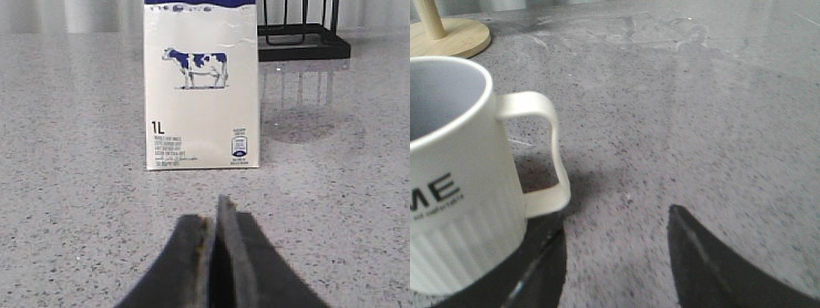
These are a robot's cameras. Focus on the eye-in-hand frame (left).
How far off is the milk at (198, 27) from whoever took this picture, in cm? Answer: 31.0 cm.
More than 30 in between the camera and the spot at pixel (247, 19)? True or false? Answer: False
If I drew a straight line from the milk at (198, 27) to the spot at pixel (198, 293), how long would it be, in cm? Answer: That's roughly 24.5 cm.
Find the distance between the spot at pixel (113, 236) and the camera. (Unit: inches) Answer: I'd estimate 11.5 in.
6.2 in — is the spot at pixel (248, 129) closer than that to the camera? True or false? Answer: False
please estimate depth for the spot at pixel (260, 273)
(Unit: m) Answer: I'd say 0.091 m.
